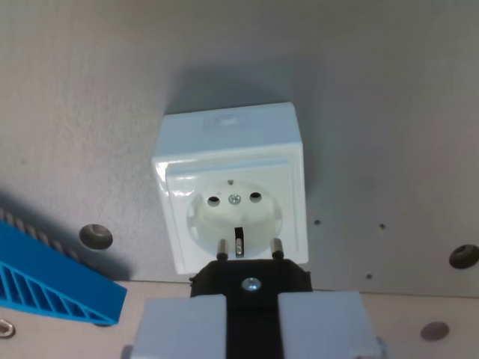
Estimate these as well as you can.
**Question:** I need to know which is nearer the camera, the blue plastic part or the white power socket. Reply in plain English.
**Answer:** From the camera's viewpoint, the closer of the blue plastic part and the white power socket is the white power socket.

